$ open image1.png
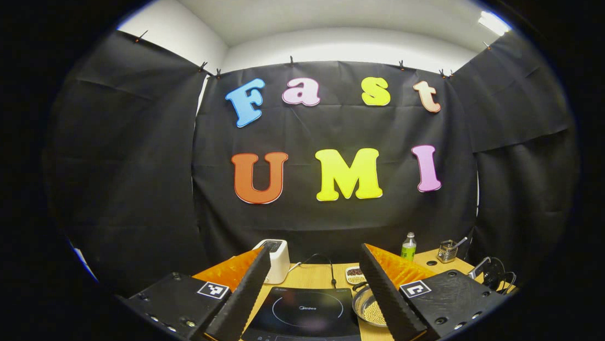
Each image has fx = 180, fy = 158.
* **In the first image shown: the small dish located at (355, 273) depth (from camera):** 55.5 cm
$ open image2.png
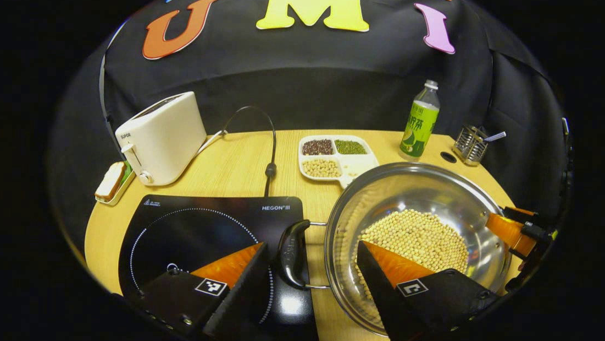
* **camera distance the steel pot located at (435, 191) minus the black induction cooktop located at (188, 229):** 2.9 cm
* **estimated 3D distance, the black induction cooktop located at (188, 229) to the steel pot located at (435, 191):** 32.6 cm
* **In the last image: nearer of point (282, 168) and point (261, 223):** point (261, 223)
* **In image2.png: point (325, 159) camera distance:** 30.6 cm
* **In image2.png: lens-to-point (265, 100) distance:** 48.1 cm
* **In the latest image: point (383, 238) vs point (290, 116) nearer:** point (383, 238)
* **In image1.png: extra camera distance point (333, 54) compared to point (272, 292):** 78.0 cm
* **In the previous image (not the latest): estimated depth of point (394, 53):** 102.4 cm
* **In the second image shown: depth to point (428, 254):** 14.7 cm
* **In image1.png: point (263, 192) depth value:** 88.3 cm
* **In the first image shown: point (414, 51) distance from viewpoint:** 95.2 cm
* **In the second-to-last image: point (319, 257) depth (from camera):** 78.6 cm
